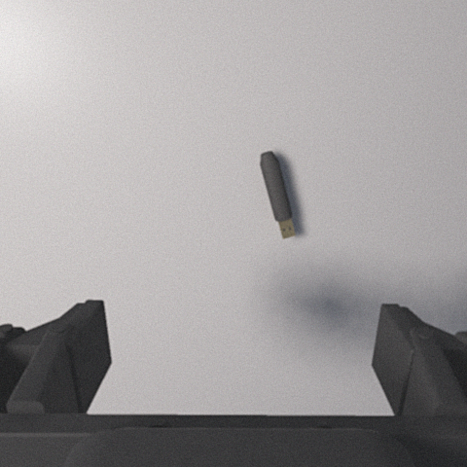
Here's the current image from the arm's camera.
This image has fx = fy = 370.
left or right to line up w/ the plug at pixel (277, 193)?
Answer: Right
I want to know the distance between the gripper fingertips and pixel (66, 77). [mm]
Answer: Approx. 162 mm
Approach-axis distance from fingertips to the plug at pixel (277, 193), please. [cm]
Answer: Approx. 9 cm
